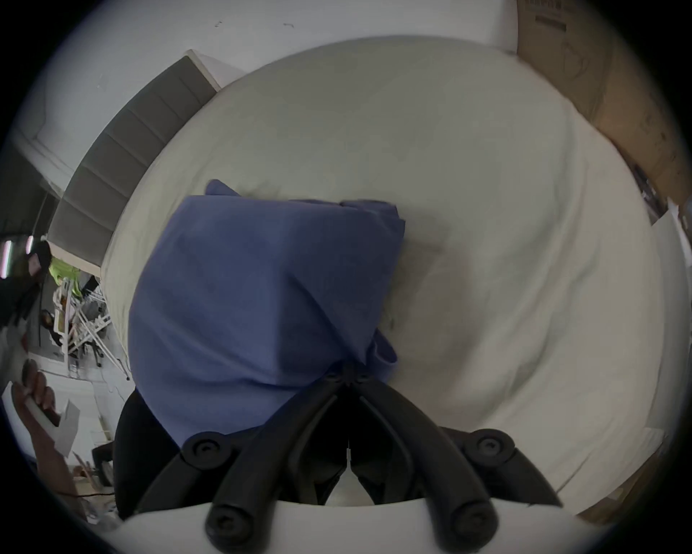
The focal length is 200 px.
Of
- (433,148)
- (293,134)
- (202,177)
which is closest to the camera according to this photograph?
(433,148)

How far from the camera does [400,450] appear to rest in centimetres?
4.6

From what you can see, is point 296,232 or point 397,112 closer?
point 296,232

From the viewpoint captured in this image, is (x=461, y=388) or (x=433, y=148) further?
(x=433, y=148)

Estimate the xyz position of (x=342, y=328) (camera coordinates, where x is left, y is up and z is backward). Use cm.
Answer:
(0.2, -2.5, -10.0)

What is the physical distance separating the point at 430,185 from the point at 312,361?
0.433ft

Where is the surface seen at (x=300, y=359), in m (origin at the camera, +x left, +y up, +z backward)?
(0.023, -0.042, -0.097)

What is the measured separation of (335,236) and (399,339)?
66 millimetres

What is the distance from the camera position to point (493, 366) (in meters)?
0.088

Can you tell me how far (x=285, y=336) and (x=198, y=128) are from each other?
2.209ft

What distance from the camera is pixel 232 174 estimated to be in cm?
19.8

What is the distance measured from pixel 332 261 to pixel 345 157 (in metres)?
0.109

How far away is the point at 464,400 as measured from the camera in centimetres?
9.0

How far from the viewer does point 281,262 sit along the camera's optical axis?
0.307 feet

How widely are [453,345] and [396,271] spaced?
0.176 ft

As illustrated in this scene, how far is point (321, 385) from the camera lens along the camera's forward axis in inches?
3.20

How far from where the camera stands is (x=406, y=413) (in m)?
0.060

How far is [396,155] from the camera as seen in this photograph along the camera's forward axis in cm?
14.0

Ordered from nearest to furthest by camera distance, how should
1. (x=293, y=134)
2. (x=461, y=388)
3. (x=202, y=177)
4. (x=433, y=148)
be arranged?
(x=461, y=388), (x=433, y=148), (x=293, y=134), (x=202, y=177)

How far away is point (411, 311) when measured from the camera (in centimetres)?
11.0

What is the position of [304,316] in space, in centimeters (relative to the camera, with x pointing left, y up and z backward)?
(2.0, -1.9, -9.7)

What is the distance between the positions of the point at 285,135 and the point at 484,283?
242 mm

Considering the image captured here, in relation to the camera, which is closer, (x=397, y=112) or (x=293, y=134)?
(x=397, y=112)
